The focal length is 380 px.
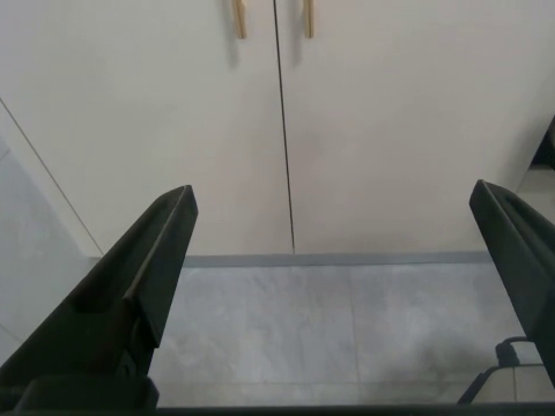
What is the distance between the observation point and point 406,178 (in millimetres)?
621

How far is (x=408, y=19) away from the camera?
44.6 centimetres

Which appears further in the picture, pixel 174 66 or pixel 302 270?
pixel 302 270

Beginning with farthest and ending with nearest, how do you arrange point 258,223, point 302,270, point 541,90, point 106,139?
1. point 302,270
2. point 258,223
3. point 106,139
4. point 541,90

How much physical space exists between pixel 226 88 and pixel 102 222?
0.368 metres

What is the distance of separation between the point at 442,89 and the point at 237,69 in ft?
0.914

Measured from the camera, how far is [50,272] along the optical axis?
697 millimetres

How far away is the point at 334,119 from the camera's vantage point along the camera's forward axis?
1.798 ft

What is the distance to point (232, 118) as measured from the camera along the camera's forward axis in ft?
1.817

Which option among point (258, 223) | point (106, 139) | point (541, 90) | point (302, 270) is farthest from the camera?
point (302, 270)

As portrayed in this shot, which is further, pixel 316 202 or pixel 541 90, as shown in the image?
pixel 316 202

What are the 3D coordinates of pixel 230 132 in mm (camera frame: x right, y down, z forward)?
(-68, -112, 572)

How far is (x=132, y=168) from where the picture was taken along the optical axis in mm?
625

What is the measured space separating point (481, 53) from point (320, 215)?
35.8 cm

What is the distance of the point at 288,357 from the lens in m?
0.725

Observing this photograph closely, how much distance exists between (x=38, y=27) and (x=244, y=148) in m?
0.289

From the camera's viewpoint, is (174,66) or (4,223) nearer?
(174,66)

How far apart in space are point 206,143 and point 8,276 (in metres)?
0.367

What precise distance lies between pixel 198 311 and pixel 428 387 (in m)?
0.474

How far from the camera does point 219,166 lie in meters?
0.620

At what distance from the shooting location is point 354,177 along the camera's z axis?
62.3 centimetres

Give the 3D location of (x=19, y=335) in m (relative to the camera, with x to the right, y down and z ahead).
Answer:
(-0.408, 0.203, 0.630)

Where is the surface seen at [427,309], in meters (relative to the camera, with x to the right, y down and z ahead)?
(0.313, 0.211, 0.769)
